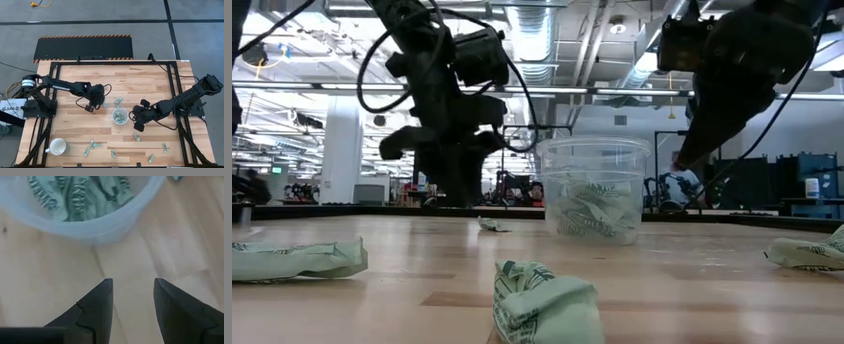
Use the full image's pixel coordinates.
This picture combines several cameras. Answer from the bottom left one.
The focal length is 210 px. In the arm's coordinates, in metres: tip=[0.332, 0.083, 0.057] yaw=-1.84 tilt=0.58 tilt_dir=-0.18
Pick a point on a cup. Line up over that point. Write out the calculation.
Cup: at (76, 193)
Spot straight below the gripper: (131, 290)
Error right in the image ≈ -0.041 m
Error up in the image ≈ 0.069 m
Image right, in the arm's axes = (cos(yaw), sin(yaw)) = (cos(-1.84), sin(-1.84)) = (-0.266, -0.964)
Image up, in the arm's axes = (-sin(yaw), cos(yaw)) = (0.964, -0.266)
Move = error right * image right + error up * image up = -0.041 * (-0.266, -0.964) + 0.069 * (0.964, -0.266) = (0.077, 0.021) m
Target = tip + move = (0.332, 0.083) + (0.077, 0.021) = (0.409, 0.104) m
Length of the move = sqrt(0.077^2 + 0.021^2) = 0.080 m
Already lined up (within 0.02 m)? 0.080 >= 0.02, so no
